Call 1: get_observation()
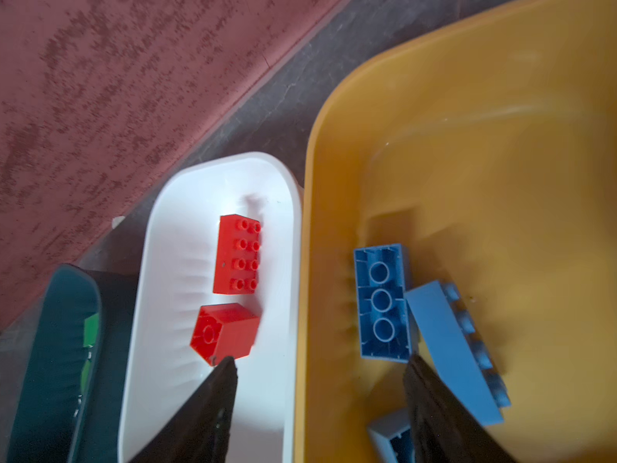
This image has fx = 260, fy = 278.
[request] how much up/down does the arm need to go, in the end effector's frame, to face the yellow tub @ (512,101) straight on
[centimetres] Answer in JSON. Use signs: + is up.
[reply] {"up_cm": 8.0}
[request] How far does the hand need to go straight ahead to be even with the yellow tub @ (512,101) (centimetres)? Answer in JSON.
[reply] {"result_cm": 10.4}
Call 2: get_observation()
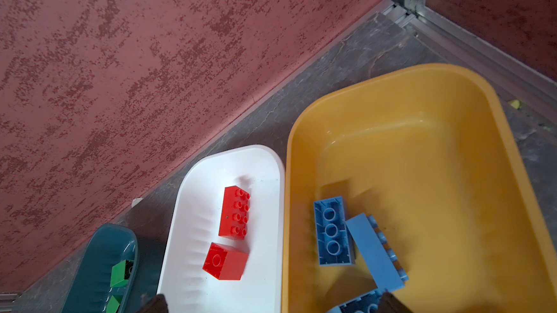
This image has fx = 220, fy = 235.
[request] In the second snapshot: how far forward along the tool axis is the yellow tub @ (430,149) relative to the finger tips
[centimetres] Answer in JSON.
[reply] {"result_cm": 14.6}
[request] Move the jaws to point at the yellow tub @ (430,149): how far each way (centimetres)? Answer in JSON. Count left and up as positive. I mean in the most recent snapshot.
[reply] {"left_cm": -16.6, "up_cm": 2.0}
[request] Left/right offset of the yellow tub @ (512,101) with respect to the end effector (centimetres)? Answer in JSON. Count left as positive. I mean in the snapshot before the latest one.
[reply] {"left_cm": -11.7}
